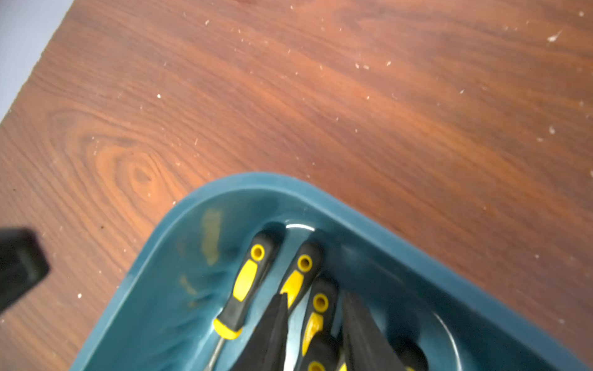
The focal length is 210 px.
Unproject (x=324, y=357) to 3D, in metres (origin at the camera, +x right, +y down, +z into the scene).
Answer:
(0.014, 0.078, 0.102)

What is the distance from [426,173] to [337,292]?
0.287 ft

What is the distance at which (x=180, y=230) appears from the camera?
0.093 meters

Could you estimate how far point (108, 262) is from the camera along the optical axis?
0.555 ft

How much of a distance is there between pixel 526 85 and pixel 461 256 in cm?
10.9

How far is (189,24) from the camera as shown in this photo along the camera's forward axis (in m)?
0.199

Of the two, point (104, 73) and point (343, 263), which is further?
point (104, 73)

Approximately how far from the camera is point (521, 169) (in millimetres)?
119

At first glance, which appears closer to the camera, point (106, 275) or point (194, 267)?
point (194, 267)

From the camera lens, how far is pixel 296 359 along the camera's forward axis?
123 millimetres

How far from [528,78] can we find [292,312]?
0.198 meters

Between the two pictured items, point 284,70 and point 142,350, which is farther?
point 284,70

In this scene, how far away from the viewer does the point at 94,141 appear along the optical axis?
19.8 centimetres

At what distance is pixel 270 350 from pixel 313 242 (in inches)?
2.79

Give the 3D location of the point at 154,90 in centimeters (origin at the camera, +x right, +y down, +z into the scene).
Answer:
(-12.8, -8.0, 19.3)

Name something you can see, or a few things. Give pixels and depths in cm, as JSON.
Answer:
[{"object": "box", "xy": [179, 289], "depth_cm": 11.1}]

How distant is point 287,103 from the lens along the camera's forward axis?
0.528 ft

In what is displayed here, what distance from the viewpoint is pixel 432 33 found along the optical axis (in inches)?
5.74
